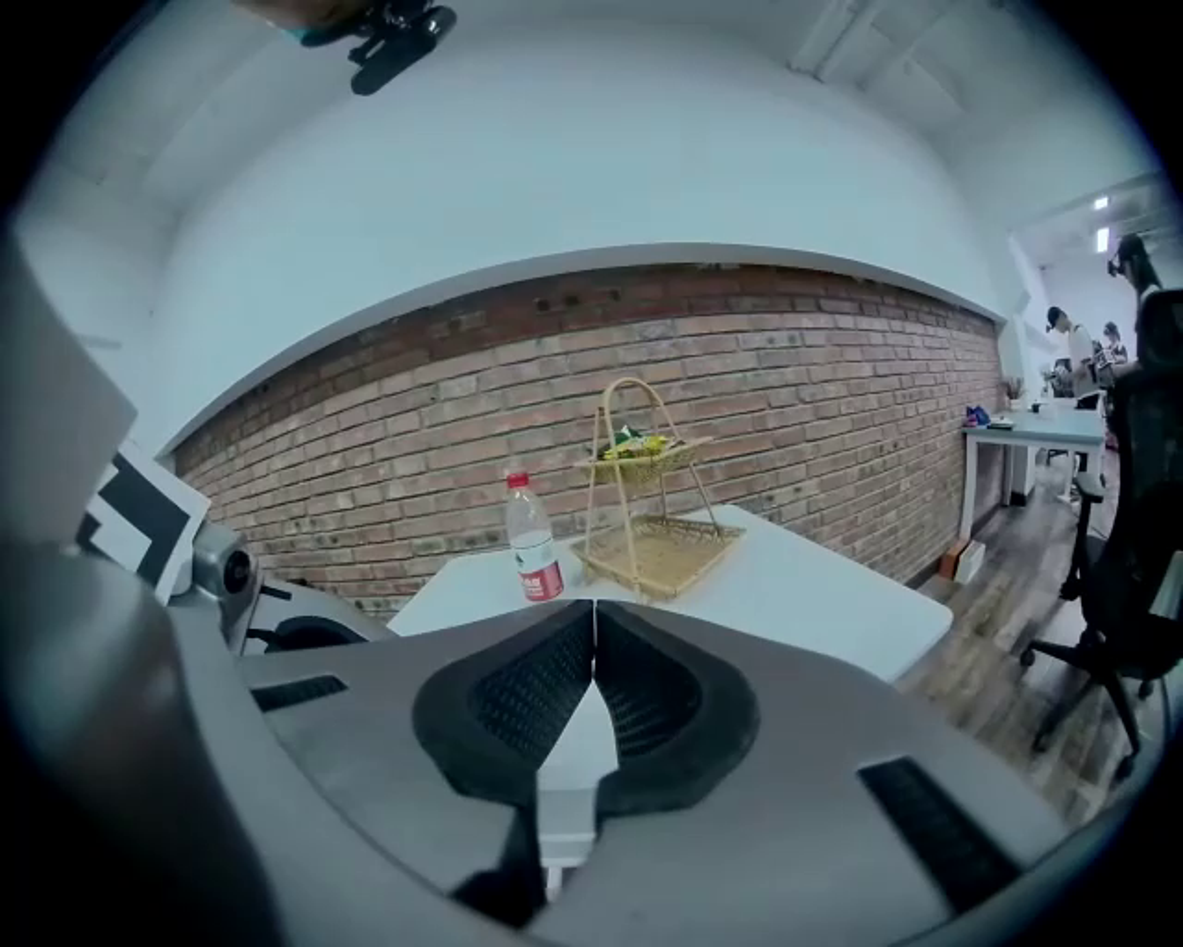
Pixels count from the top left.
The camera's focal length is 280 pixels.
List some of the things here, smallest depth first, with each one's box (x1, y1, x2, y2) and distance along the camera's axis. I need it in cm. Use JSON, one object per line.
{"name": "plastic bottle", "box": [506, 472, 564, 603], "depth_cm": 39.1}
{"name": "two-tier wicker basket", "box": [571, 377, 743, 599], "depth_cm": 47.3}

